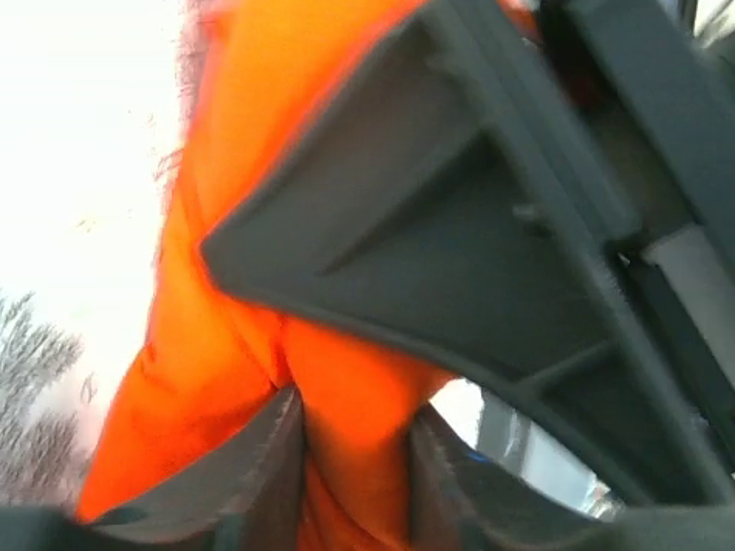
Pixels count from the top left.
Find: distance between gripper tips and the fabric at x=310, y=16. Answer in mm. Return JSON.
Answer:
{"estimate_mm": 86}
